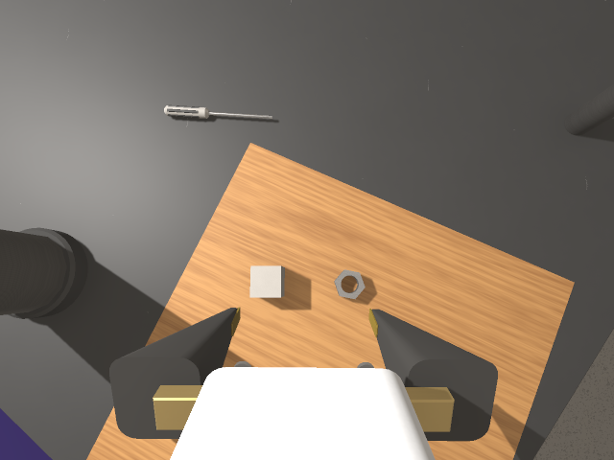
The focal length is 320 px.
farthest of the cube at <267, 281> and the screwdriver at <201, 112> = The screwdriver.
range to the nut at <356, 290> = 12.1 inches.
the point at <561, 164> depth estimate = 13.1 inches.
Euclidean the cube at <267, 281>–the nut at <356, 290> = 3.3 inches.
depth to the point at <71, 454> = 12.1 inches.
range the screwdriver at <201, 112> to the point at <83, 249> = 7.5 inches.
